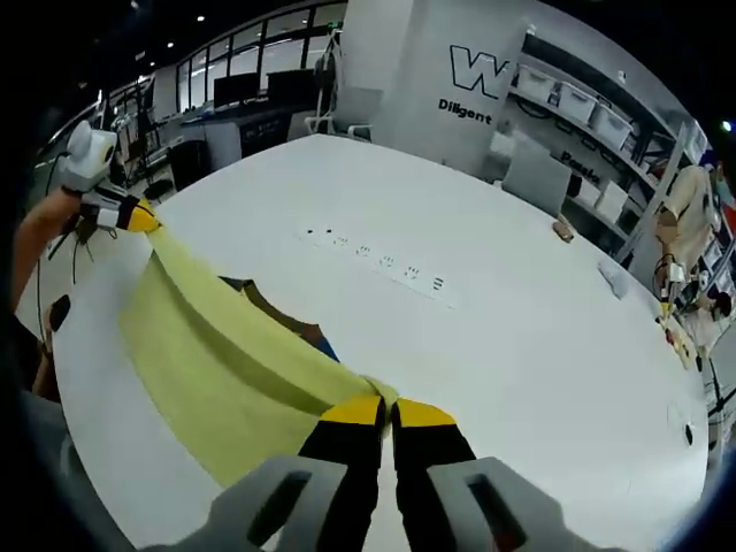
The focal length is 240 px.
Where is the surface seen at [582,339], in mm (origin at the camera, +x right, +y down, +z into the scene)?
(368, 94, 325)

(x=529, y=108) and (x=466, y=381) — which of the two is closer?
(x=466, y=381)

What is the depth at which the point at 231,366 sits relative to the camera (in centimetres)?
16.8

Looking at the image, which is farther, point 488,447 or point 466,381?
point 466,381

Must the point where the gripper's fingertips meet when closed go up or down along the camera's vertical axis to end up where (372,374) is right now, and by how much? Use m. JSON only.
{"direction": "down", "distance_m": 0.037}

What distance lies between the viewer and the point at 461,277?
1.234 ft

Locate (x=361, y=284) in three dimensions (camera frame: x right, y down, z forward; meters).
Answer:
(-0.027, -0.006, 0.333)

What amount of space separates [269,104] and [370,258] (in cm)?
256.5

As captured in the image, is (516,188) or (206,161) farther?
(206,161)

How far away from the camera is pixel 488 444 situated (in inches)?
8.12

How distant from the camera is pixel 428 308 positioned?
0.323 metres

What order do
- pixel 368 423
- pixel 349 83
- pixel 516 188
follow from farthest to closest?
pixel 349 83, pixel 516 188, pixel 368 423

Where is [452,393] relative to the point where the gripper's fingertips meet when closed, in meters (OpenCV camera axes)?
(0.068, 0.062, 0.118)

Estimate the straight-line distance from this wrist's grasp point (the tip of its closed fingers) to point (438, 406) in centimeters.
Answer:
13.8

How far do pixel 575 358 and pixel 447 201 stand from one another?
0.449m

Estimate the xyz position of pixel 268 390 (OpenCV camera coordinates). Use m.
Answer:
(-0.086, 0.077, 0.159)

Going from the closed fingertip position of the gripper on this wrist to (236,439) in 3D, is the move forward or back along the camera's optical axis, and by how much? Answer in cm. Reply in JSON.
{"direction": "forward", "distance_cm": 2.0}

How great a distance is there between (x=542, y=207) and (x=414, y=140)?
147.7 cm

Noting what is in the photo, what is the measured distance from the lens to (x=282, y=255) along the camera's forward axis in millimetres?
348

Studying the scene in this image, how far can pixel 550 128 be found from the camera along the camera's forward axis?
4.767 feet

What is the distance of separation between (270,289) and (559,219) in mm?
1679

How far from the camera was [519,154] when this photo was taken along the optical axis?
1214 mm

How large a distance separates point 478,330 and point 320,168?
563 mm

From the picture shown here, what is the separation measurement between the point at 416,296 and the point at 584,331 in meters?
0.347

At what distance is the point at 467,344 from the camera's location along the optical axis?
0.293 metres

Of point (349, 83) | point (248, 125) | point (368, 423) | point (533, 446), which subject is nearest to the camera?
point (368, 423)

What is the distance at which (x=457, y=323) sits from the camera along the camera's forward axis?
313 millimetres
